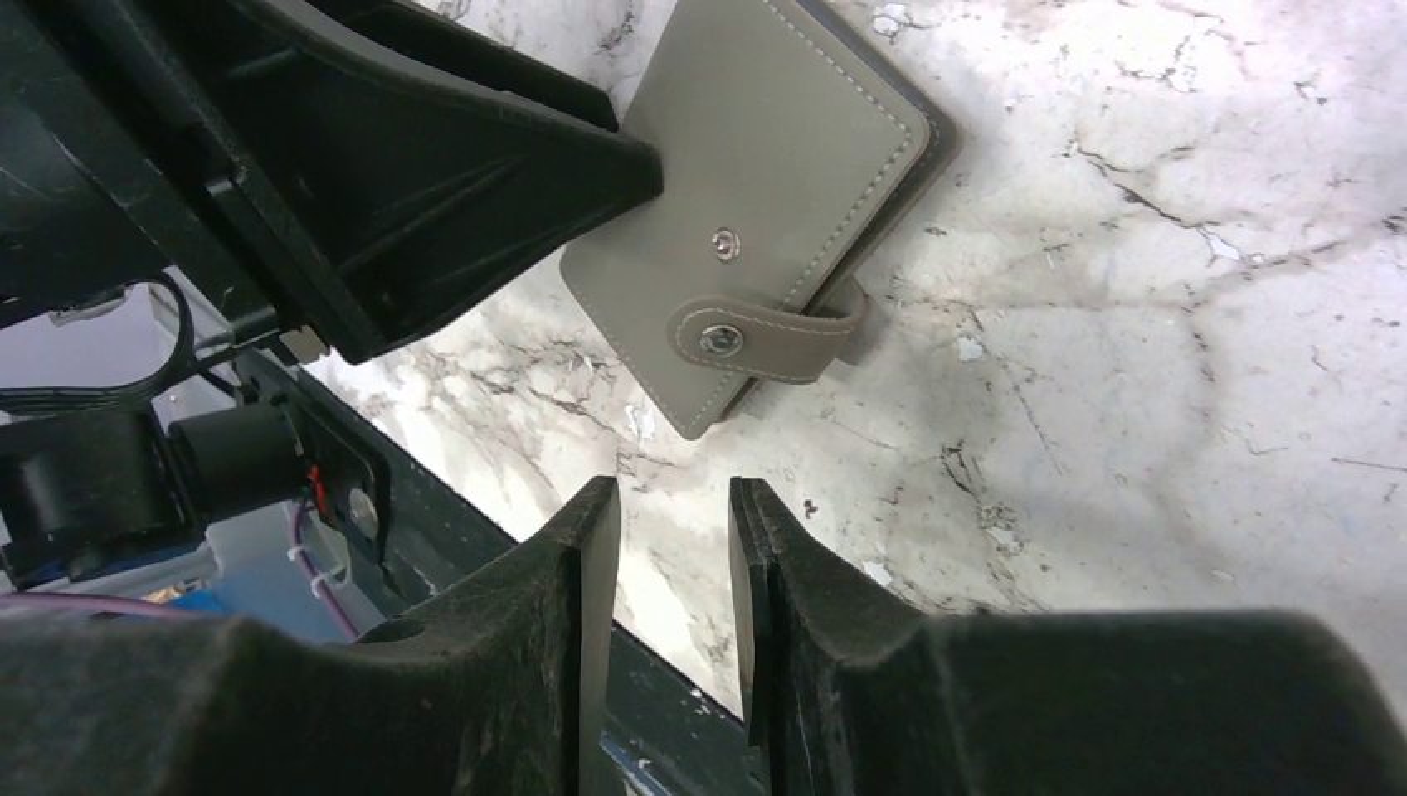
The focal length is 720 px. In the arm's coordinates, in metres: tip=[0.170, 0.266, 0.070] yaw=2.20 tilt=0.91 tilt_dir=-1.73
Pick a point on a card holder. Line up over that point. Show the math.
Card holder: pixel (754, 199)
Going straight down, the gripper lands at: (829, 425)
Gap right in the picture ~ -0.011 m
Gap up in the picture ~ 0.058 m
Picture right, in the arm's axes = (cos(yaw), sin(yaw)) = (cos(2.20), sin(2.20)) = (-0.589, 0.808)
Picture up, in the arm's axes = (-sin(yaw), cos(yaw)) = (-0.808, -0.589)
Move = gap right * picture right + gap up * picture up = -0.011 * (-0.589, 0.808) + 0.058 * (-0.808, -0.589) = (-0.040, -0.043) m
New position = tip + move = (0.170, 0.266) + (-0.040, -0.043) = (0.130, 0.223) m
Distance to move = sqrt((-0.040)**2 + (-0.043)**2) = 0.059 m
Lined up before moving (within 0.02 m)? 0.059 >= 0.02, so no
